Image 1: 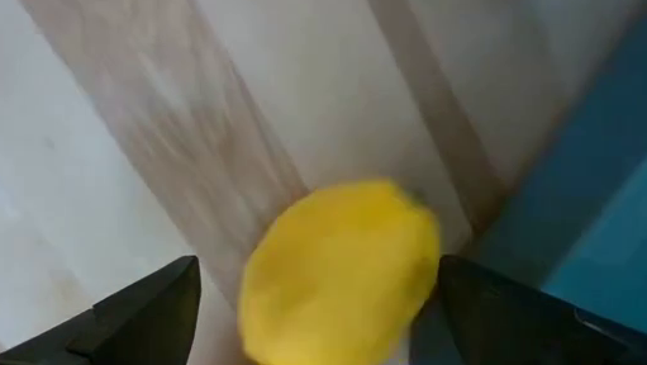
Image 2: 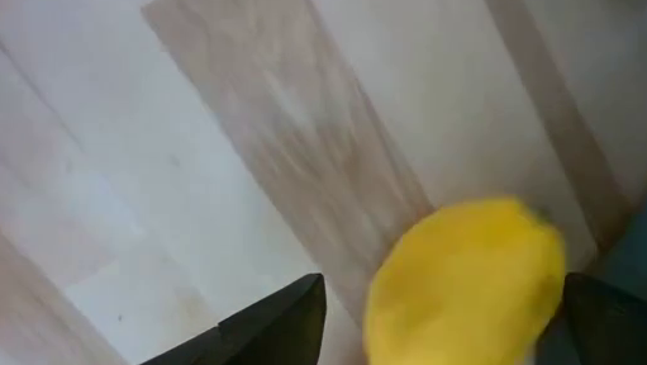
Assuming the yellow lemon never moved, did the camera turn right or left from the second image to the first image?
Right
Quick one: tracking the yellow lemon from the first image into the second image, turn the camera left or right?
Right
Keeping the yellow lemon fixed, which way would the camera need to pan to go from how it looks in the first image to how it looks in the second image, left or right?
Left
